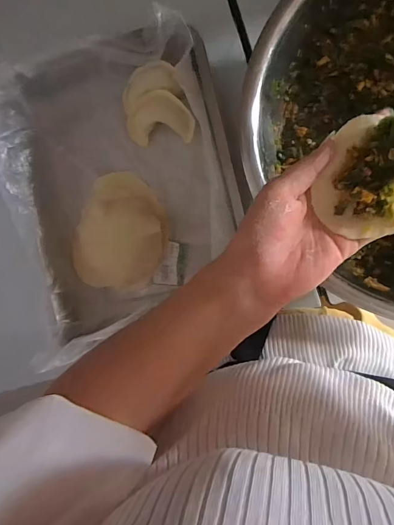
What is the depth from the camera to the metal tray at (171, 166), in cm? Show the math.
Edges: (82, 47), (149, 306)
True size parallel to the image plane ≈ 32.4 cm
Size in pixels = √((149 - 82)² + (306 - 47)²) = 268 px
Focal length ≈ 360 px
Depth = focal length × true size / size in pixels = 360 × 32.4 / 268 = 43.5 cm
